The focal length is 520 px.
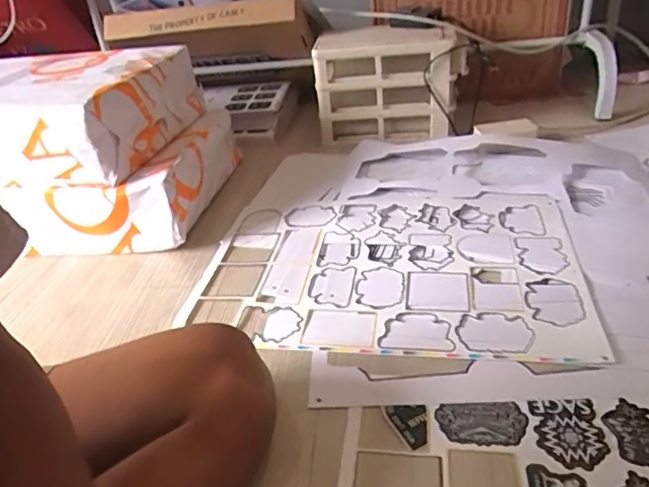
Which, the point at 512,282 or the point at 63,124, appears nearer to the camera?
the point at 512,282

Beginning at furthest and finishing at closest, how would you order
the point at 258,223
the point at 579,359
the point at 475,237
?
1. the point at 258,223
2. the point at 475,237
3. the point at 579,359

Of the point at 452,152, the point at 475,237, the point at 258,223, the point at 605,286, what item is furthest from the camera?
the point at 452,152

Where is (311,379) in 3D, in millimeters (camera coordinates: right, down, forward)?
(-13, 141, 536)

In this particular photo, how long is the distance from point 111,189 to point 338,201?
1.112 feet

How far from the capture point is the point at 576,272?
2.001ft

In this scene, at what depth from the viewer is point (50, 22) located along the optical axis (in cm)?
111.3

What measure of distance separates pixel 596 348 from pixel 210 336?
37.6 cm

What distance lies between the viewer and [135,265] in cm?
74.8

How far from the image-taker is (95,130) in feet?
2.293

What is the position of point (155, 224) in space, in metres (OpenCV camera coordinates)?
(-0.243, -0.027, 0.744)

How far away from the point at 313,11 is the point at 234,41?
0.620 feet

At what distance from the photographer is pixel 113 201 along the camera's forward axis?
2.406 feet

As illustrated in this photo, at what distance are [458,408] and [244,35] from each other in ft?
3.026

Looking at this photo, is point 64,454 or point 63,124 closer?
point 64,454

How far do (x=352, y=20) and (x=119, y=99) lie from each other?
620mm

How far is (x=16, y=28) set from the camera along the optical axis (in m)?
1.123

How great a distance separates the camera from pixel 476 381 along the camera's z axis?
1.666ft

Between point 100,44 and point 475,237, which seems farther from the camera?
point 100,44

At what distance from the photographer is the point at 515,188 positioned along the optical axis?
0.784 metres

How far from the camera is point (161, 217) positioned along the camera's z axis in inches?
28.98

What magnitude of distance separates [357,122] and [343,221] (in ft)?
1.032

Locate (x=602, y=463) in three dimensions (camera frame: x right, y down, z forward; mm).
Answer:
(227, 180, 423)
